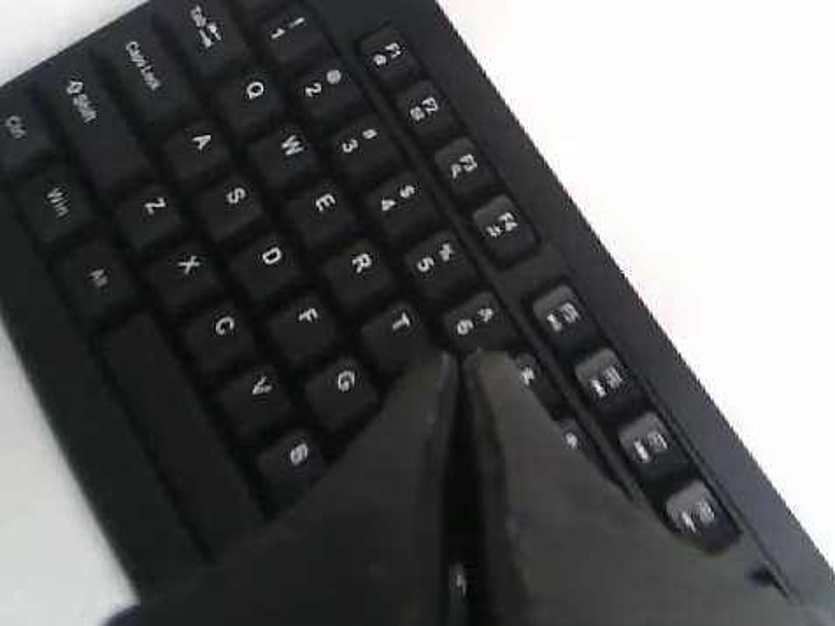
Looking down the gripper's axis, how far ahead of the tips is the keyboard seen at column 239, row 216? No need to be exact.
Approximately 11 centimetres
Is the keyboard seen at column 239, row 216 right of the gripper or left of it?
Left
